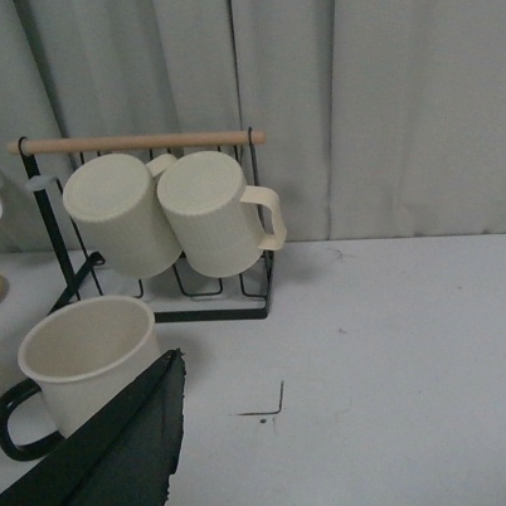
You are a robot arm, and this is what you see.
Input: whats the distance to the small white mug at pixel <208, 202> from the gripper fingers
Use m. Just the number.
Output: 0.34
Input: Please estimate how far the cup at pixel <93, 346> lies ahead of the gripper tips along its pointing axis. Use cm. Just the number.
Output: 24
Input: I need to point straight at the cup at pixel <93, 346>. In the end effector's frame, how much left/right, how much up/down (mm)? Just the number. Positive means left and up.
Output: [205, -216]
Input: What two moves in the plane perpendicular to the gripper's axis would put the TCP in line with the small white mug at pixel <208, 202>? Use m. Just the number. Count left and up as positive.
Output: [0.11, -0.11]
